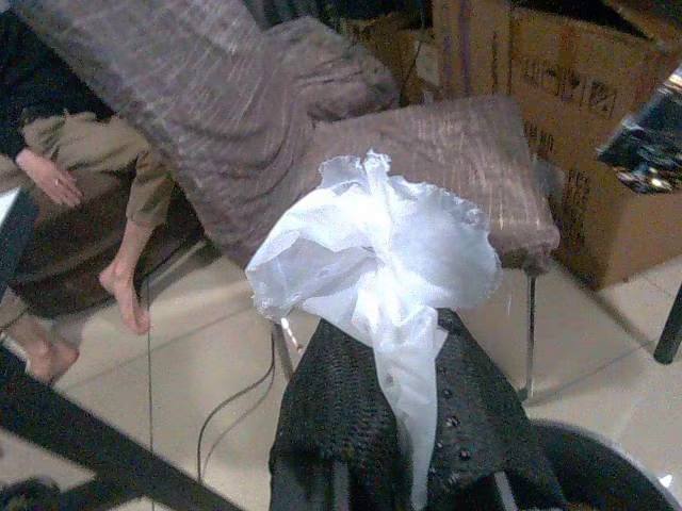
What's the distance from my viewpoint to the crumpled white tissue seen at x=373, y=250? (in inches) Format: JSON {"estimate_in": 3.0}
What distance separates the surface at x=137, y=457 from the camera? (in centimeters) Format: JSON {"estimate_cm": 31.3}
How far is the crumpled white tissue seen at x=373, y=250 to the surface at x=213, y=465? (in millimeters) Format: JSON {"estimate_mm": 868}
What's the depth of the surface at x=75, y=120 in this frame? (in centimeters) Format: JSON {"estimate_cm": 105.9}
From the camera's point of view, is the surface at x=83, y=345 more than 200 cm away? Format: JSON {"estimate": false}
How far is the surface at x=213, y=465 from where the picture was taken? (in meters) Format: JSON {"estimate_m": 0.807}
